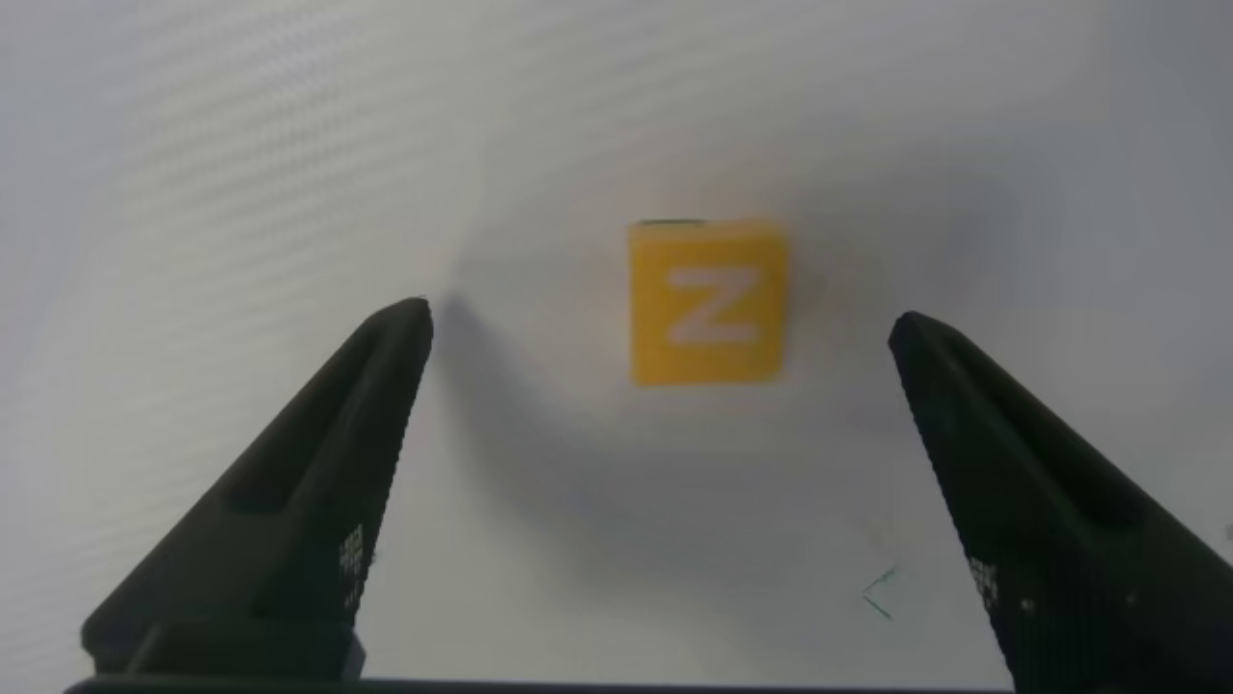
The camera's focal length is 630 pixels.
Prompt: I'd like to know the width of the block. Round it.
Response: ~0.03 m

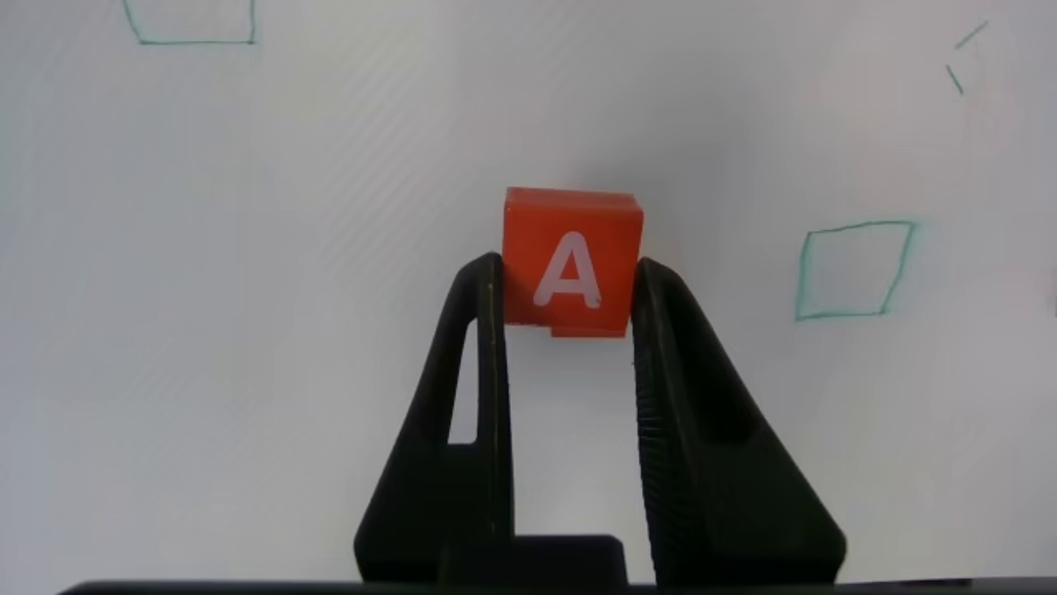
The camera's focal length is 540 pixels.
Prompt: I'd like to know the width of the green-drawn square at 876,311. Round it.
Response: ~0.04 m

